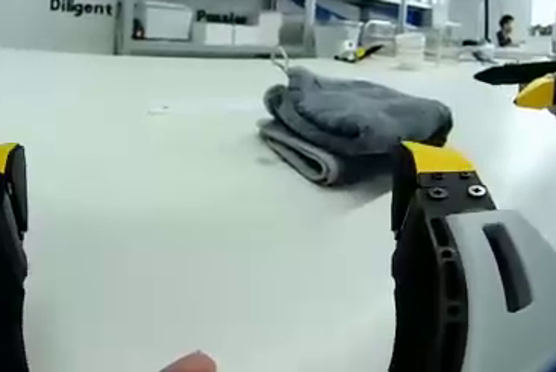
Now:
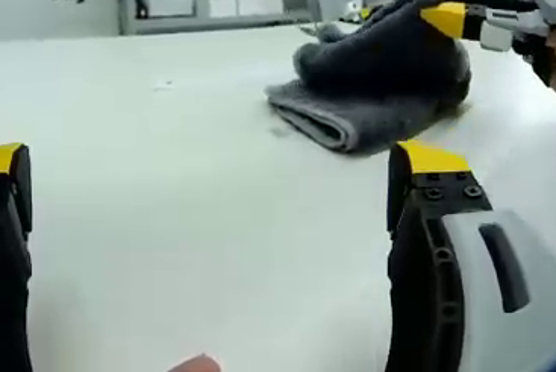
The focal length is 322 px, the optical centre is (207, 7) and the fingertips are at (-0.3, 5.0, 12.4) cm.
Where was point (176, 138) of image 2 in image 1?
[168, 158]
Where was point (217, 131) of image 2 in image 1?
[207, 155]
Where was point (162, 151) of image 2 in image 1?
[154, 168]
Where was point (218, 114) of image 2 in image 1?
[210, 139]
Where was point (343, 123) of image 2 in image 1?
[326, 158]
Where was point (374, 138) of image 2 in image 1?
[354, 175]
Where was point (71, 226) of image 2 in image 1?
[64, 235]
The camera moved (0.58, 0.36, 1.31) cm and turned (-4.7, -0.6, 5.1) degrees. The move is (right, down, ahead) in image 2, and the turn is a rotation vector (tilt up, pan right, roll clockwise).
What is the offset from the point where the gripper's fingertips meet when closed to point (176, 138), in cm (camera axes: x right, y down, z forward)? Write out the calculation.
In image 1: (168, 158)
Lens distortion: too large to triangulate
Depth by eye ≈ 27.8 cm
Right of the camera ≈ -2.8 cm
Down from the camera ≈ 12.1 cm
From the fingertips = (right, down, depth) - fingertips = (-2.8, 12.1, 27.8) - (-0.3, 5.0, 12.4) = (-2.5, 7.1, 15.4) cm
Is that point where the fingertips would close? no
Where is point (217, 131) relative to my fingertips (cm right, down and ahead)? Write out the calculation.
In image 1: (207, 155)
Lens distortion: too large to triangulate
Depth by eye ≈ 29.5 cm
Right of the camera ≈ 1.0 cm
Down from the camera ≈ 12.0 cm
From the fingertips = (right, down, depth) - fingertips = (1.0, 12.0, 29.5) - (-0.3, 5.0, 12.4) = (1.3, 7.0, 17.1) cm
Is that point where the fingertips would close? no
